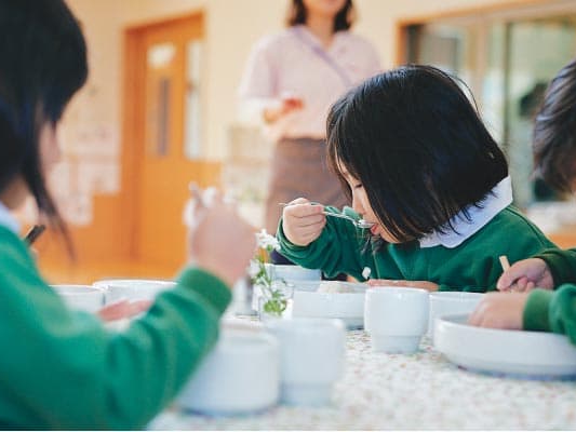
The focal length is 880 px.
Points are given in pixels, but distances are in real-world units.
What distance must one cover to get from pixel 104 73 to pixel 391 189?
6.72m

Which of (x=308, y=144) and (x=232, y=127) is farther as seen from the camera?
(x=232, y=127)

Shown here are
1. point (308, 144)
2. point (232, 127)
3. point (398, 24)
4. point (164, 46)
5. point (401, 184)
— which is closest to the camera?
point (401, 184)

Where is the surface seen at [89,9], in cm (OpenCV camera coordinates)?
(-174, -181, 767)

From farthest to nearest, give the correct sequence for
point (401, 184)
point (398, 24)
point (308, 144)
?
point (398, 24), point (308, 144), point (401, 184)

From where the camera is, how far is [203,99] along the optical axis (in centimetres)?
685

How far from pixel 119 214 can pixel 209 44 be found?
6.81 feet

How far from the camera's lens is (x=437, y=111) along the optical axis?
1409mm

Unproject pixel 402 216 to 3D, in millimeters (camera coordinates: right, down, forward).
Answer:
(182, 1, 1395)

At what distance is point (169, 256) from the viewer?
7.37 m

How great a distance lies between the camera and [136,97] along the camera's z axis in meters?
7.88

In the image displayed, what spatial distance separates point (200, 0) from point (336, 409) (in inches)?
246

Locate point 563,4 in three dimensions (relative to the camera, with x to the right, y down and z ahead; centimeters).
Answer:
(131, -100, 417)

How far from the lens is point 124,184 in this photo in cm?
791

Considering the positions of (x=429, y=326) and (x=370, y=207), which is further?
(x=370, y=207)

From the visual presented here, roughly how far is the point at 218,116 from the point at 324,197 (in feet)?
11.2

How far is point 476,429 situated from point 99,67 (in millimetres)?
7295

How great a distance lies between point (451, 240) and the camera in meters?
1.46

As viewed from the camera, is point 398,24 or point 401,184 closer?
point 401,184

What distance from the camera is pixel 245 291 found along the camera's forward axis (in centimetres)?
355

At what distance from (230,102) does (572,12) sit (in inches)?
113

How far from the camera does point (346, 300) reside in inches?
49.7

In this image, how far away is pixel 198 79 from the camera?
698cm
